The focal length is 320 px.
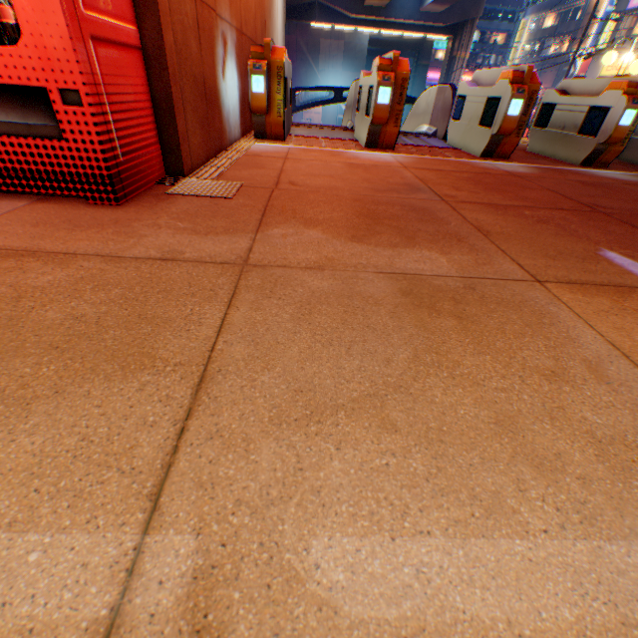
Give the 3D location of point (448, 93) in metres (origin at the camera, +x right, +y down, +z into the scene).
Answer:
(2.80, -4.90, 6.93)

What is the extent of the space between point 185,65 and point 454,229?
102 inches

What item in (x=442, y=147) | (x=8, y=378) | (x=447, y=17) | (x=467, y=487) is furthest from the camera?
(x=447, y=17)

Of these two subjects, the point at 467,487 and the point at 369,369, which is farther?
the point at 369,369

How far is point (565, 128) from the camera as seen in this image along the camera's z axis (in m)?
5.71

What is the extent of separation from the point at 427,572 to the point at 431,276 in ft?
4.24

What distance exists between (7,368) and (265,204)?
1852mm

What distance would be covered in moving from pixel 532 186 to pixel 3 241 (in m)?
4.73

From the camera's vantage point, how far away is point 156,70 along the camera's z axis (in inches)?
93.8

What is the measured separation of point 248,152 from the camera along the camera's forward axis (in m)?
4.21

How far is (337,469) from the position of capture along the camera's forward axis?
30.0 inches

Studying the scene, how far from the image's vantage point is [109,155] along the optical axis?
199 centimetres

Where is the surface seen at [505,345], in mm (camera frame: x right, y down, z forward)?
(707, 100, 1207)

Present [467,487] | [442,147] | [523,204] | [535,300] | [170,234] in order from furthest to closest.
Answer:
[442,147], [523,204], [170,234], [535,300], [467,487]

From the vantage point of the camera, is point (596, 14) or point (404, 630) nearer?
point (404, 630)

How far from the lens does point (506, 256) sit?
1924 millimetres

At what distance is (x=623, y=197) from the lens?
359 cm

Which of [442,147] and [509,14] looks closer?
[442,147]

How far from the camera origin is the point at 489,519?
2.28 ft

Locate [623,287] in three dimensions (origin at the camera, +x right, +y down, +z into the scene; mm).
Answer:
(1617, -167, 1693)

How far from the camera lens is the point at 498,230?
2312mm

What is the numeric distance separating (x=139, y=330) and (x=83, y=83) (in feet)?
5.31

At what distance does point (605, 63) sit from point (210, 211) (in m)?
11.3
